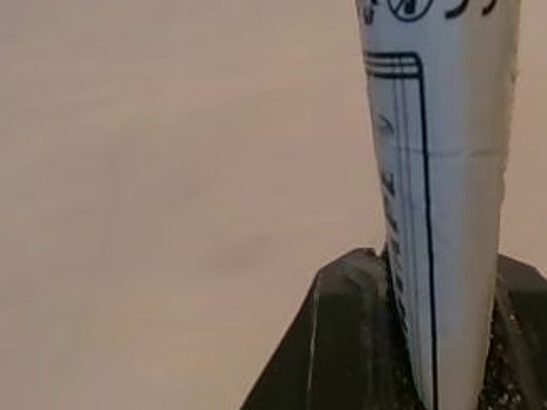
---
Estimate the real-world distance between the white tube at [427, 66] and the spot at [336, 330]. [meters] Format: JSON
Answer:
{"answer_m": 0.028}
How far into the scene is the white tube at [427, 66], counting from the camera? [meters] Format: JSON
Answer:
{"answer_m": 0.061}
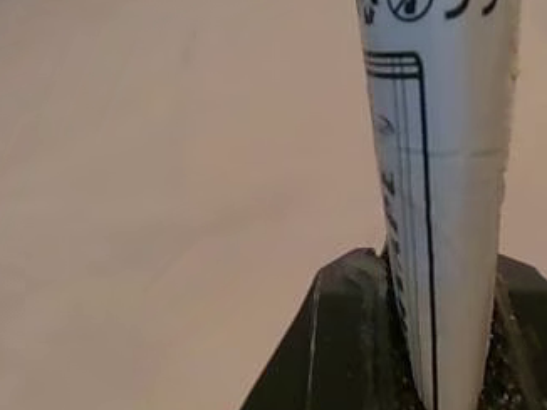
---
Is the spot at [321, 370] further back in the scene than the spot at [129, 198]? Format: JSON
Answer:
{"answer": false}
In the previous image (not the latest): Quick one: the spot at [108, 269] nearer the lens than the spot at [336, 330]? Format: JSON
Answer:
{"answer": false}
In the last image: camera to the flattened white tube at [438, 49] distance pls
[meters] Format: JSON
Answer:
{"answer_m": 0.060}
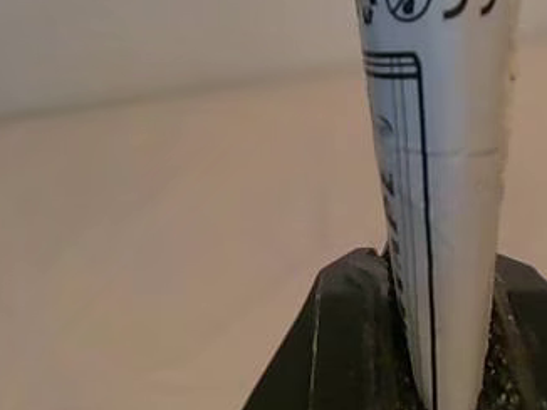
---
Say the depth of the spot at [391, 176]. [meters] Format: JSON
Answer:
{"answer_m": 0.065}
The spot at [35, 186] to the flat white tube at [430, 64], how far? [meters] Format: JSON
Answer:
{"answer_m": 0.838}
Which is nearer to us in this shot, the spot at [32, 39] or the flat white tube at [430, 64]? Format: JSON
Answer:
{"answer": "flat white tube at [430, 64]"}
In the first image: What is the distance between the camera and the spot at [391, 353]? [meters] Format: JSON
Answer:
{"answer_m": 0.067}
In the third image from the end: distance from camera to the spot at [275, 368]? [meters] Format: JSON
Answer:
{"answer_m": 0.067}
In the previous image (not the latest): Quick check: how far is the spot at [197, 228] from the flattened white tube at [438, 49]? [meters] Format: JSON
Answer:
{"answer_m": 0.331}
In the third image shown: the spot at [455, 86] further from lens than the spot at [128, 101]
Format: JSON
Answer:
{"answer": false}
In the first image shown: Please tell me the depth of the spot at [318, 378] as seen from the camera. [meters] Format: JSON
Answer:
{"answer_m": 0.064}
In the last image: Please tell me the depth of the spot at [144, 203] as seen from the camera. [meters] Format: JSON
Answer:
{"answer_m": 0.786}
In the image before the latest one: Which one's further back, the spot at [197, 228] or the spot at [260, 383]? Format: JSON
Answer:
{"answer": "spot at [197, 228]"}
